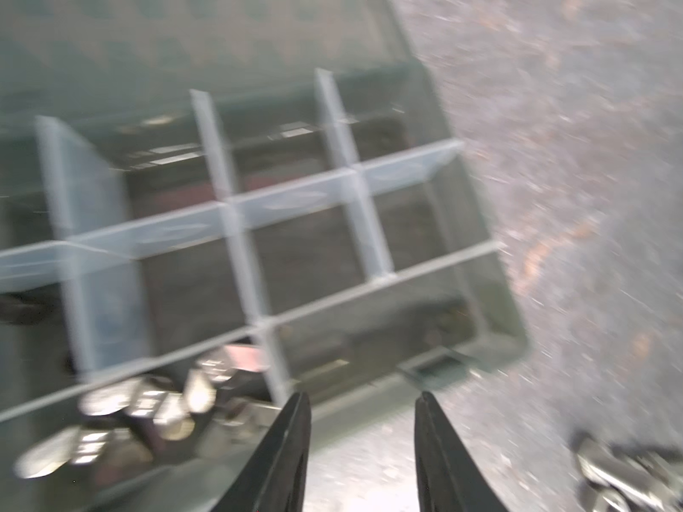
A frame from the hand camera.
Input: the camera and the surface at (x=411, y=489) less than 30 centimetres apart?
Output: Yes
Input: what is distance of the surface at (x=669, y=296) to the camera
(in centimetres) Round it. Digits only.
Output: 24
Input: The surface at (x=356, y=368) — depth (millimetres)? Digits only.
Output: 200
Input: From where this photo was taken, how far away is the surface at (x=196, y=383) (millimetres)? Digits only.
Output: 180
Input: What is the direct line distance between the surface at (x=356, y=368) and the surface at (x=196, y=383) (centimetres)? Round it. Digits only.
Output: 10
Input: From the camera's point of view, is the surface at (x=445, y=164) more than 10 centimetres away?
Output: Yes
